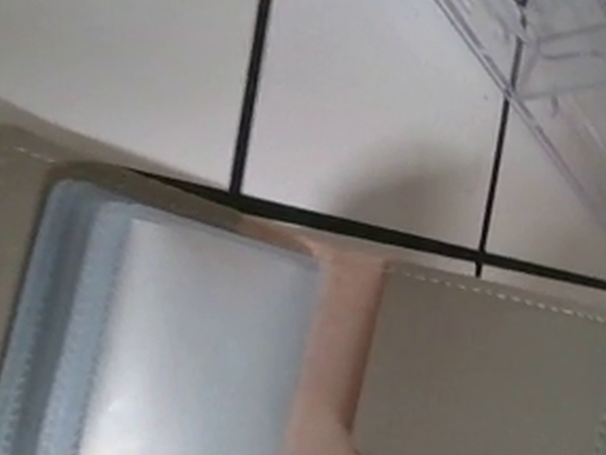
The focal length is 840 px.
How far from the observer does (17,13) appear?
0.137 meters

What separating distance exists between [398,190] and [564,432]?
0.238 ft

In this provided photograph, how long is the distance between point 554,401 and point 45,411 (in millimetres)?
107

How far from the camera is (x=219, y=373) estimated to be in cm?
15.7

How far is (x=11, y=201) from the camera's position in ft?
0.433

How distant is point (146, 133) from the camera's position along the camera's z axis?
157 millimetres

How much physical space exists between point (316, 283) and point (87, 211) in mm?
57

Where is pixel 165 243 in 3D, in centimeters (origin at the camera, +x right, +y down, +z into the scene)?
(-2.4, 0.3, 14.6)

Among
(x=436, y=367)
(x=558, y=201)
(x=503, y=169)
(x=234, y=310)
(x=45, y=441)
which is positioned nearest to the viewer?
(x=45, y=441)

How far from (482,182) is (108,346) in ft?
0.453

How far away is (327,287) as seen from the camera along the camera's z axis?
0.179 m

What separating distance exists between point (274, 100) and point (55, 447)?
0.086 m

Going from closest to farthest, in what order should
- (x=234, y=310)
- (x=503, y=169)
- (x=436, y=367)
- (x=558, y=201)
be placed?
(x=234, y=310), (x=436, y=367), (x=503, y=169), (x=558, y=201)

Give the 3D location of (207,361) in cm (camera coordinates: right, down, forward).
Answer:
(-1.8, 2.5, 15.4)

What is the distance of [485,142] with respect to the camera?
24.2 cm

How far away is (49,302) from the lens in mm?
138

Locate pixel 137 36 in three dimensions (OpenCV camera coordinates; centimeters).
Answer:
(-3.0, -3.4, 15.4)

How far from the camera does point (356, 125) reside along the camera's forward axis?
0.200 m

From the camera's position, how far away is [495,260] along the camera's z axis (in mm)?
253

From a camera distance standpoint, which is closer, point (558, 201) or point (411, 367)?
point (411, 367)

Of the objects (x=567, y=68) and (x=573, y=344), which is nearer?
(x=573, y=344)

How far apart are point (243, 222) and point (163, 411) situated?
0.045 metres

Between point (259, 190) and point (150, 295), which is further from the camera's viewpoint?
point (259, 190)
